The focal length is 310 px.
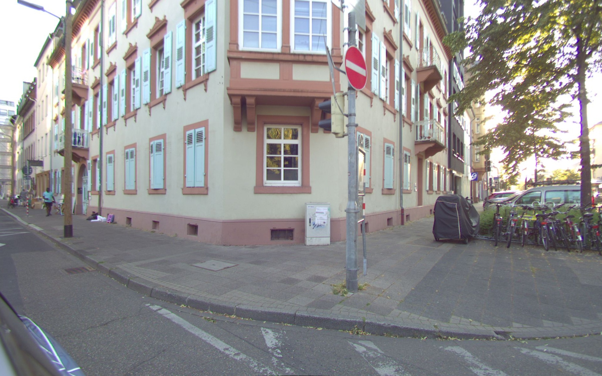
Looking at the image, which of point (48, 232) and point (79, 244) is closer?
point (79, 244)

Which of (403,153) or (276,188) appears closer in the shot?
(276,188)

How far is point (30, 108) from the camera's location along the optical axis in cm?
3460

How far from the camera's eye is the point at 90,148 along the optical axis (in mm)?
17091

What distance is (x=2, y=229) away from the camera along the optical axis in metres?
13.0

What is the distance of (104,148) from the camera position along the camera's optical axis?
15130 millimetres

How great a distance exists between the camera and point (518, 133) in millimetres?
10645

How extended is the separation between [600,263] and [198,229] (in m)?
9.39

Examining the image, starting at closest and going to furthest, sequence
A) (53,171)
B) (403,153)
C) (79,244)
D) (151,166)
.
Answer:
(79,244) → (151,166) → (403,153) → (53,171)

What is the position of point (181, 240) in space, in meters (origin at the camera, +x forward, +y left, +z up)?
(8.96, 3.28, -1.50)

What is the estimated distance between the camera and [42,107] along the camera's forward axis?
29.5 meters

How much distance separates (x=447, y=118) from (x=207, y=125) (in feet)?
65.6

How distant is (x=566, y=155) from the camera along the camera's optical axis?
22.0 meters

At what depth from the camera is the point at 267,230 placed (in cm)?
792

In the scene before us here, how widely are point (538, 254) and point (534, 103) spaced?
673cm

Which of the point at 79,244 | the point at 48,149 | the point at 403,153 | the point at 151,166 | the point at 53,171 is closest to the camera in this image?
the point at 79,244

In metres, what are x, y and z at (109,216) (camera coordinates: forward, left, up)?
(14.17, 8.45, -1.32)

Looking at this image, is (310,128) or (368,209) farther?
(368,209)

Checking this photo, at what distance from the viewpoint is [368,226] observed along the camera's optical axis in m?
9.78

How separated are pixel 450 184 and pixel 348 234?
1861 centimetres

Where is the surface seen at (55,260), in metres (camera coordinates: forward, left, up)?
(7.10, 5.48, -1.63)

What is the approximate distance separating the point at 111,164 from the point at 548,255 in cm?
1591

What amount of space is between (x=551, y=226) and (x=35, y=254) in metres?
12.5
